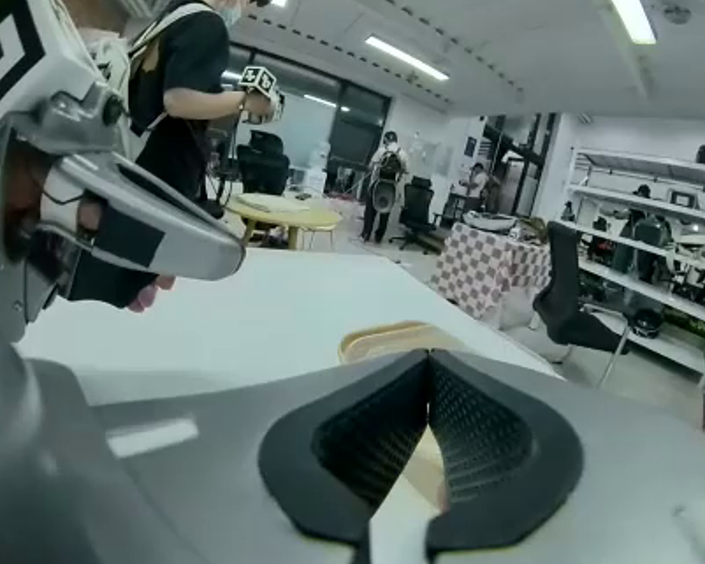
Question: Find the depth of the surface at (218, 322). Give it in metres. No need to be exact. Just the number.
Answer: 0.3

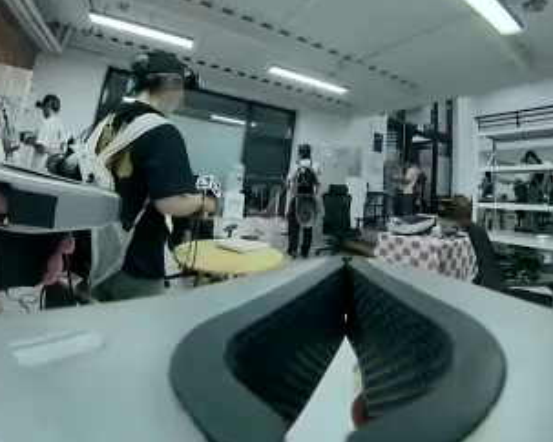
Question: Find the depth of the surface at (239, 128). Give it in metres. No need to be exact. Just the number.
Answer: 5.4

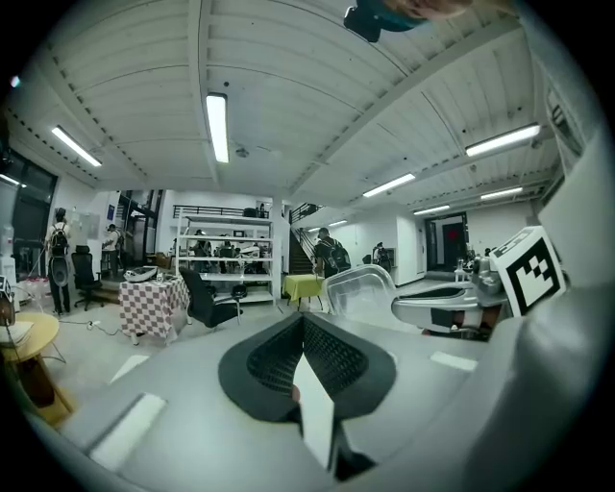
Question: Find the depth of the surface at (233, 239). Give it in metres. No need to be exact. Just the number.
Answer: 2.9

